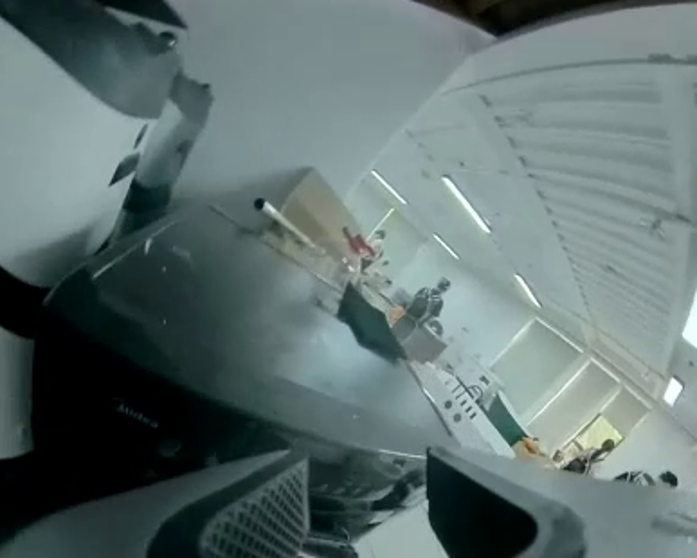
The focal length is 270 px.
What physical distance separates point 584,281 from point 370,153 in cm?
331.1

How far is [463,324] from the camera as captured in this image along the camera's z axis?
543.8 centimetres

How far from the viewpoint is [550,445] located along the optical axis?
366.6 centimetres

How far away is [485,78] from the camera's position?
4.900ft

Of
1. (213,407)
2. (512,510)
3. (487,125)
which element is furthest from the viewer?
(487,125)

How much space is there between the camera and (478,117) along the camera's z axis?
79.79 inches

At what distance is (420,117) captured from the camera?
3.03 meters

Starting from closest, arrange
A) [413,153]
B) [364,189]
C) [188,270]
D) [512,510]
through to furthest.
[512,510] → [188,270] → [413,153] → [364,189]

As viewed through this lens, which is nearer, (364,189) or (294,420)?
(294,420)

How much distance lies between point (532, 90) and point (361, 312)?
6.729ft

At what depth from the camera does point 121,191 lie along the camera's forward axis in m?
0.47

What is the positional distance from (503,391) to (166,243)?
6.02m

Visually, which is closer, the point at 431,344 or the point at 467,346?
the point at 431,344

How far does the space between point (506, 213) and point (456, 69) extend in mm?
2452

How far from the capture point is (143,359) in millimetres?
170

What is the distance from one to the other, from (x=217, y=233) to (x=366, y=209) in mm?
6592

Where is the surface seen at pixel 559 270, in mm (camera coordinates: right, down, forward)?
(2974, -192, 3263)

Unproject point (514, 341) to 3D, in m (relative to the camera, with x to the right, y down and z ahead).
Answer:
(3.471, 1.237, 5.002)

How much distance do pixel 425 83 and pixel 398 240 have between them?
5.21 meters

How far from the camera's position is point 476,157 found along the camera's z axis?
282.2 cm

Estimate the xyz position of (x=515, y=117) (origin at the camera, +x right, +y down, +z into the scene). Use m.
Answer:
(1.321, -1.347, 1.852)

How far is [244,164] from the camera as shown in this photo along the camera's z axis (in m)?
1.35

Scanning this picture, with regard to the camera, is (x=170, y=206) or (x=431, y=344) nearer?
(x=170, y=206)
